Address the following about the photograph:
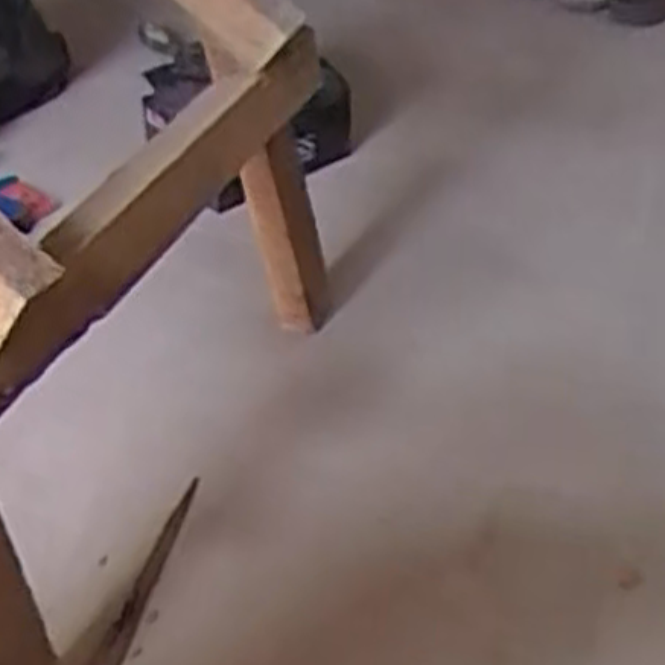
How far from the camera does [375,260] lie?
4.100 feet

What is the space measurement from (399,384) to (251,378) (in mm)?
147

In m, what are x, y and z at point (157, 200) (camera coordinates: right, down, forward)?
(-0.124, -0.094, 0.782)

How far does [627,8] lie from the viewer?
1.988m

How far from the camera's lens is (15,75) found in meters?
1.371

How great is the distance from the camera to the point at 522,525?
0.988 meters

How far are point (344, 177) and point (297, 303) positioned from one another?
0.378 metres

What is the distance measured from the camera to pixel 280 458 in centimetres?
105.7

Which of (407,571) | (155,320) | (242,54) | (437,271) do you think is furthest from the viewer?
(437,271)

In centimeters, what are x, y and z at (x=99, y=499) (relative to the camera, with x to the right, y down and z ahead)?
(-20.7, 14.9, 99.1)

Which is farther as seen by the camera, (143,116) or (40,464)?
(143,116)

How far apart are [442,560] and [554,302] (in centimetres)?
46.7

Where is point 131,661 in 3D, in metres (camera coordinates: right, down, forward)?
(-0.152, 0.248, 0.853)

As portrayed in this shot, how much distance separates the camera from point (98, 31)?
1.365m

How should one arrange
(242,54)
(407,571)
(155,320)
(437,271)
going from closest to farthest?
(242,54), (407,571), (155,320), (437,271)

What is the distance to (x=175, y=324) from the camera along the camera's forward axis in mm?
1108

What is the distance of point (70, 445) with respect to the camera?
3.333ft

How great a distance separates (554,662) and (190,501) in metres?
0.322

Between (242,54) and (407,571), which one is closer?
(242,54)

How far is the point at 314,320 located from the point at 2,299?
538 mm

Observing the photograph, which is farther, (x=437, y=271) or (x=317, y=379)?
(x=437, y=271)

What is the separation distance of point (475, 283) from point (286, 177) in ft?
1.203

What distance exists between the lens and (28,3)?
1.387m
